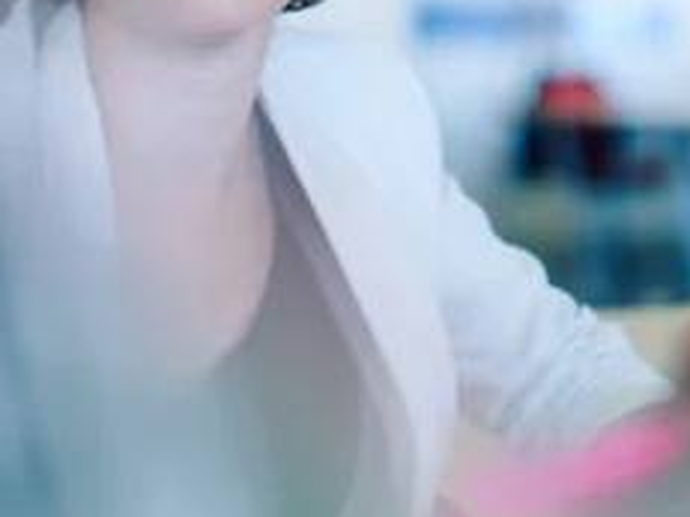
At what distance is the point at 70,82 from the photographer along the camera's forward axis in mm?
395

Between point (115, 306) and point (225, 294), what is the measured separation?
0.41 ft

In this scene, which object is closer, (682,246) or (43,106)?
(43,106)

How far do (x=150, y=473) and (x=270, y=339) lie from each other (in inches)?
6.8

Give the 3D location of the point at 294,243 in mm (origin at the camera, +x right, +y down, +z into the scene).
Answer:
(-15, -5, 456)

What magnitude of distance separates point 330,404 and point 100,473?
0.65 feet

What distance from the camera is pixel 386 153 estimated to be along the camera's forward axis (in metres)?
0.47

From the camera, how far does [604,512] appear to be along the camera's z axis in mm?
312

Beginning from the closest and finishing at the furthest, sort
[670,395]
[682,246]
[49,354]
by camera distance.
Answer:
1. [49,354]
2. [670,395]
3. [682,246]

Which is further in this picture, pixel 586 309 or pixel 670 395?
pixel 586 309

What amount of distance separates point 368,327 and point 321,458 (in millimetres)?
45

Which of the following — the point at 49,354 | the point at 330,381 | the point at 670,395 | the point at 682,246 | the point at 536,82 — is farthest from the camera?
the point at 682,246

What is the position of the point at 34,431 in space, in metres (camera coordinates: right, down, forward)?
(-0.05, 0.03, 0.25)

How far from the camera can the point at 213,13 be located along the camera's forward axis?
16.6 inches

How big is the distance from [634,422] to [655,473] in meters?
0.09

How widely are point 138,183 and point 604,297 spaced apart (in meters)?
0.19

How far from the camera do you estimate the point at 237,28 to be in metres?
0.43

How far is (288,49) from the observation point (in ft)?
1.46

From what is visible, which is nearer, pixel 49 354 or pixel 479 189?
pixel 49 354

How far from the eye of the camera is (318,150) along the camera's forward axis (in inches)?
18.1

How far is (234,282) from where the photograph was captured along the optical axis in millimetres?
426

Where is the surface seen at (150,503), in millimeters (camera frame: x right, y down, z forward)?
(-33, 41, 259)

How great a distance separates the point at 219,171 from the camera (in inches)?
17.1
